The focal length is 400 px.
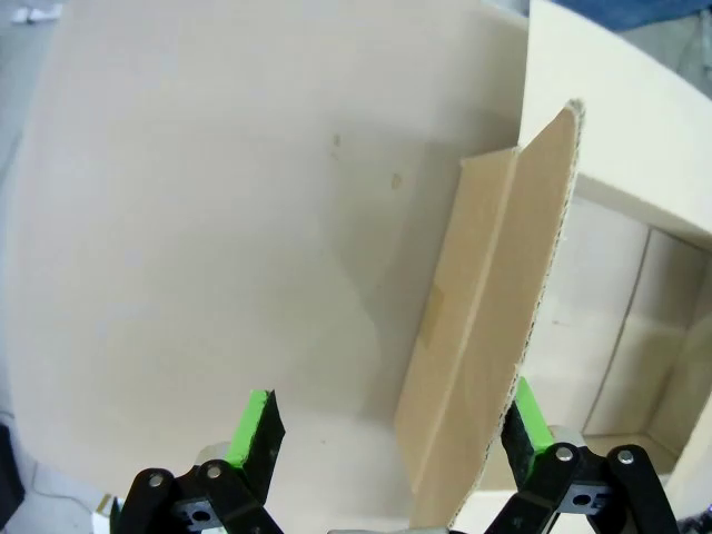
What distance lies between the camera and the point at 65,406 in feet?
1.103

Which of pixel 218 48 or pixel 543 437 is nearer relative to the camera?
pixel 543 437

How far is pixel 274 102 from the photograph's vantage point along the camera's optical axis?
0.997 feet

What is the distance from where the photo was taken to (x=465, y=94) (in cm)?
31.4

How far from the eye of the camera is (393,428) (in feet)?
1.201

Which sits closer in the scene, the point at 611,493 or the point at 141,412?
the point at 611,493

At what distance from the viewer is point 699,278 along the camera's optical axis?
36.7 cm

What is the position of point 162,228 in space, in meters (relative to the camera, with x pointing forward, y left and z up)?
(0.314, 0.164, 0.038)

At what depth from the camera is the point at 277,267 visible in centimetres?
32.8

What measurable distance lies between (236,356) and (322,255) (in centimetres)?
11.7

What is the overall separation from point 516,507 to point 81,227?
0.379 meters

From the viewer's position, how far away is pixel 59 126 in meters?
0.287

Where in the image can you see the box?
[490,335]

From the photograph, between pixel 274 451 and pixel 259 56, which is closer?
pixel 274 451

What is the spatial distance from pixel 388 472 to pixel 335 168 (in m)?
0.297

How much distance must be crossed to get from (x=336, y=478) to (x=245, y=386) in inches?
5.35

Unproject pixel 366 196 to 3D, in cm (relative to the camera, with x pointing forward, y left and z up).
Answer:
(32.3, -0.8, 6.2)

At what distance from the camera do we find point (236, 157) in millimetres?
309
